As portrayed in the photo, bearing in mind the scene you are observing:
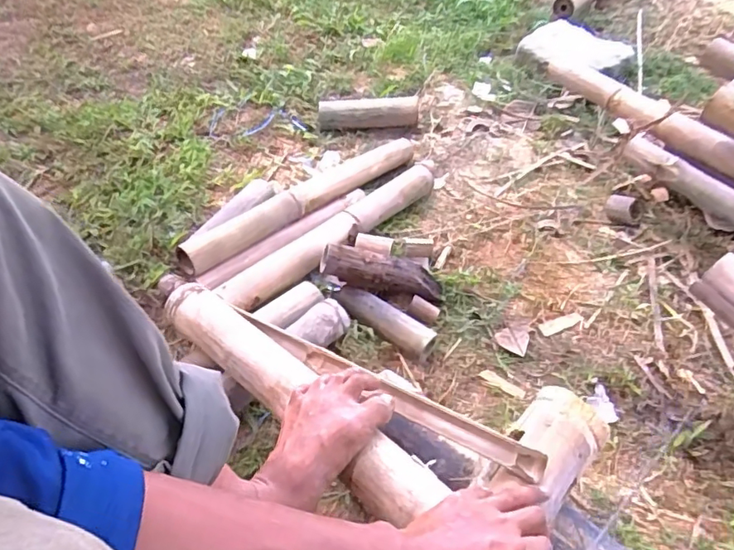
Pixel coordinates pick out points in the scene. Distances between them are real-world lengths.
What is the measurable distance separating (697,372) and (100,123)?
1257 millimetres

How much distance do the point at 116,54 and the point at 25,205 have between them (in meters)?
1.35

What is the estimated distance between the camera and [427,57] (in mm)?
1508

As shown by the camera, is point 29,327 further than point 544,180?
No

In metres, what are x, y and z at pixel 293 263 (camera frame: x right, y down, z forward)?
(-0.128, -0.019, 0.945)

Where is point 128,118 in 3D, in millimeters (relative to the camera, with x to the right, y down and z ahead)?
(-544, -359, 1241)

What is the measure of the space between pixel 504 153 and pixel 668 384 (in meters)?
0.64

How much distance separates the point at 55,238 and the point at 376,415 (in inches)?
13.44

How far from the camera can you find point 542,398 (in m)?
0.64

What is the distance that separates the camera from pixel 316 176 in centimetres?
116.3

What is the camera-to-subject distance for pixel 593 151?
1280 millimetres

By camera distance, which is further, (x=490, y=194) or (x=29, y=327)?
(x=490, y=194)

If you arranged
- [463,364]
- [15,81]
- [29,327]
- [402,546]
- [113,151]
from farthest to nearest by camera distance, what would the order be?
[15,81] > [113,151] > [463,364] > [402,546] > [29,327]

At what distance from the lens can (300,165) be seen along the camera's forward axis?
47.83 inches

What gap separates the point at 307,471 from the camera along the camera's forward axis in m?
0.52

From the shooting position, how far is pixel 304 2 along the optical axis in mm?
1686

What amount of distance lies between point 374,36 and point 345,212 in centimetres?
81.6

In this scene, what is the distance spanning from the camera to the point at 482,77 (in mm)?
1459

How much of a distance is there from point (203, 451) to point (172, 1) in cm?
171.5

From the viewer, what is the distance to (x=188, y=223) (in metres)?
1.04

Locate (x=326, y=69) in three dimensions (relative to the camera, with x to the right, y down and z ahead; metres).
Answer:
(-0.112, -0.572, 1.508)

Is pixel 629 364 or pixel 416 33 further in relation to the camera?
pixel 416 33

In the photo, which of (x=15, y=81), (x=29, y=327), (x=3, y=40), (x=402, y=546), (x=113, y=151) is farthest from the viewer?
(x=3, y=40)
